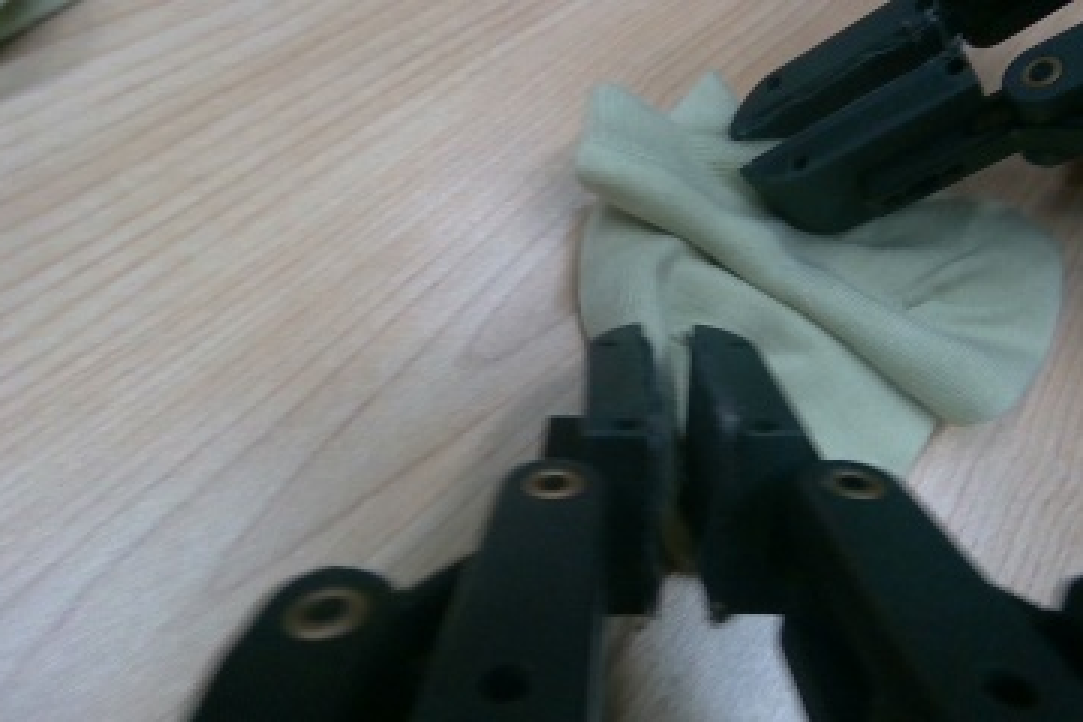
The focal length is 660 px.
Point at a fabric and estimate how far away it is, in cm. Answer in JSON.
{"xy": [894, 314], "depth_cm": 11.0}
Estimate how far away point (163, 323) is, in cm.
10.7
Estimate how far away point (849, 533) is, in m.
0.06
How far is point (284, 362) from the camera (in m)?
0.11
